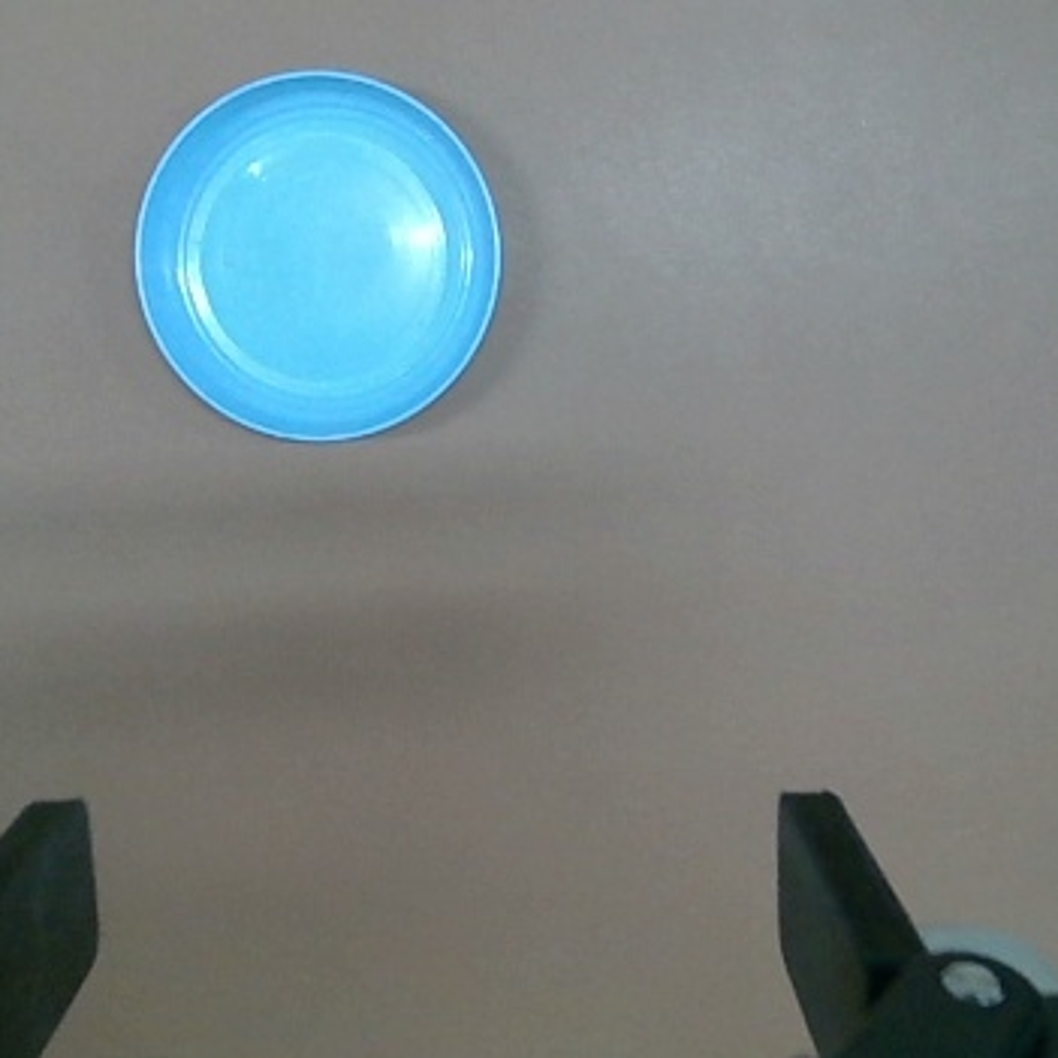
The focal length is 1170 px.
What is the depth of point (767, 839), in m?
0.658
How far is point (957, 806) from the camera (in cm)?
65.3
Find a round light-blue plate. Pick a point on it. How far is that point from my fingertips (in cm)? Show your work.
Where the fingertips would meet: at (436, 815), depth ≈ 16.4 cm
Round light-blue plate: at (314, 221), depth ≈ 63.5 cm
Forward = object depth - fingertip depth = 63.5 - 16.4 = 47.1 cm
Right of the fingertips ≈ -9.7 cm
Down from the fingertips ≈ -15.2 cm
Straight-line distance = √(forward² + right² + down²) = √(47.1² + (-9.7)² + (-15.2)²) = 50.4 cm
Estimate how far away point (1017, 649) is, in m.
0.646
